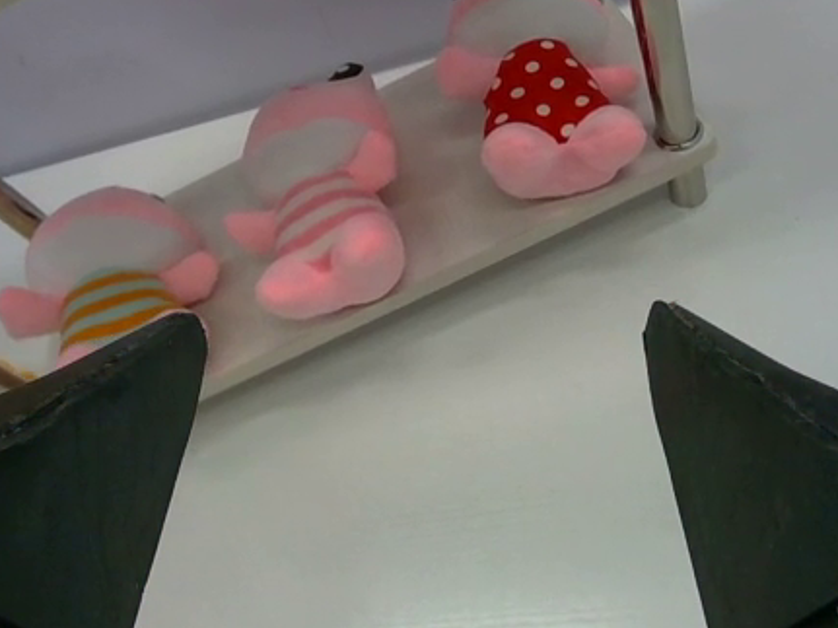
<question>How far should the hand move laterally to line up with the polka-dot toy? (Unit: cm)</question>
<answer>Right by 6.3 cm</answer>
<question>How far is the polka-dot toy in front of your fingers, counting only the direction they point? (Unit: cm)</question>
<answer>27.7 cm</answer>
